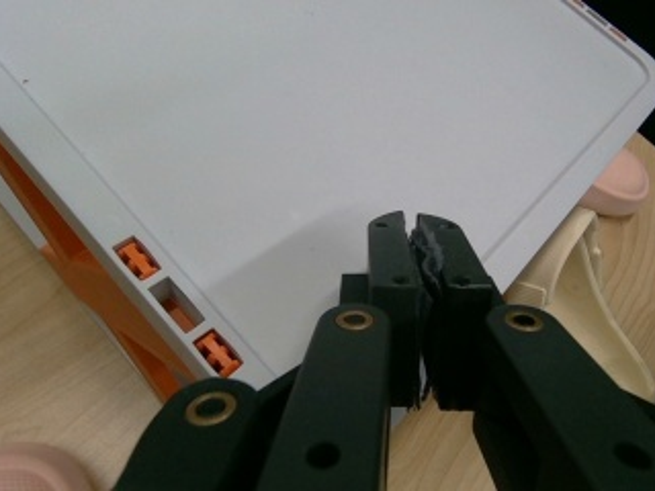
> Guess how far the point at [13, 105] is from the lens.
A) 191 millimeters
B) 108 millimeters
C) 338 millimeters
B
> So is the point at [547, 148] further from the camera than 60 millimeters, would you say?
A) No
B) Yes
B
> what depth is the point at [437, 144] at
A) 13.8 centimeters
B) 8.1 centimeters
A
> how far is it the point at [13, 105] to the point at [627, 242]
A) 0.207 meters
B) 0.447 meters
B
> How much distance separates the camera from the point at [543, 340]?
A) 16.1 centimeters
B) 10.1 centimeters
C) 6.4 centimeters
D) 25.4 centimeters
C
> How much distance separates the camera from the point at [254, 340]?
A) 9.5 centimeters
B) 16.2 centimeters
A
